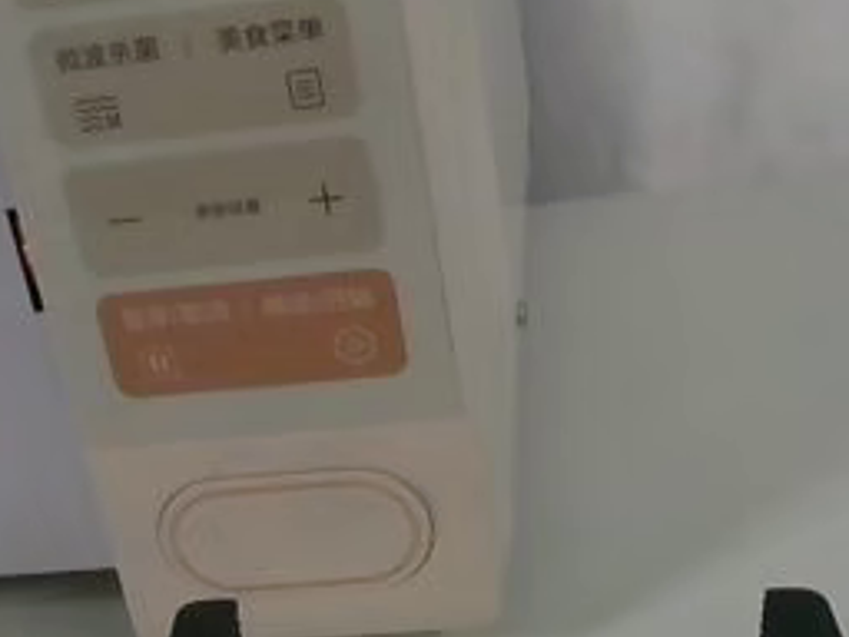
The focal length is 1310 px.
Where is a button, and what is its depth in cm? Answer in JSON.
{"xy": [356, 525], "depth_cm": 26.6}
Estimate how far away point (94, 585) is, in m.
0.328
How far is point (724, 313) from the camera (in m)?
0.419
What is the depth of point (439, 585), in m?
0.271
